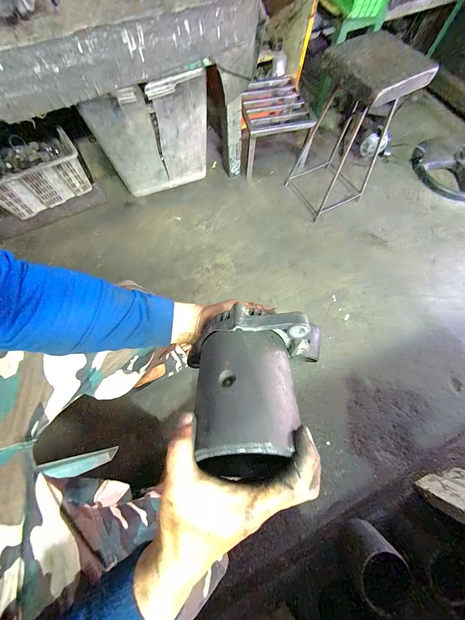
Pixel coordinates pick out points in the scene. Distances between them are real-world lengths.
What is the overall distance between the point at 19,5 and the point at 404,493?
161.8cm

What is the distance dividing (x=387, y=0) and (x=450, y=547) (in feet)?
6.096

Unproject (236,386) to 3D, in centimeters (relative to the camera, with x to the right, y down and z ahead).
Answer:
(0.4, 7.3, 22.0)

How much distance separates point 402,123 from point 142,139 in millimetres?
1481

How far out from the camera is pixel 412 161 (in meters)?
1.179

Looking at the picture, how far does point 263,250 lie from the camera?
3.209 ft

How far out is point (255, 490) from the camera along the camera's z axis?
188mm

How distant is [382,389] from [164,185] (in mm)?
1224

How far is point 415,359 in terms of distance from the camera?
2.834 feet

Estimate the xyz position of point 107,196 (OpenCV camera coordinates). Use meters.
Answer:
(-0.557, -0.504, 1.031)

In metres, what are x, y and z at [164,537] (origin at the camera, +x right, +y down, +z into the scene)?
(-0.055, 0.185, 0.188)

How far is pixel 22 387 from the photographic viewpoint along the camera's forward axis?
0.988ft

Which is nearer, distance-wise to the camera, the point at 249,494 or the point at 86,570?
the point at 249,494

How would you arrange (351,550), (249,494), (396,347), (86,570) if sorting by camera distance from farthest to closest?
(396,347)
(351,550)
(86,570)
(249,494)

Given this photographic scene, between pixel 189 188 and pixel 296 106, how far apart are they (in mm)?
626

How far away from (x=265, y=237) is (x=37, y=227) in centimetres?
100.4

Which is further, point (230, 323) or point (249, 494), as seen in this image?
point (230, 323)

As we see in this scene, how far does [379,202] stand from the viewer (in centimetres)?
108.7

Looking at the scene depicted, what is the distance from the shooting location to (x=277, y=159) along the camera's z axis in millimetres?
1191

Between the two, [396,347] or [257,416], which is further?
[396,347]

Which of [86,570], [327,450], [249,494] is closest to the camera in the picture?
[249,494]

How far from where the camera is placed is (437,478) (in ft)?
2.146

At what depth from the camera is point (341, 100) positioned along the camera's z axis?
1.234 meters
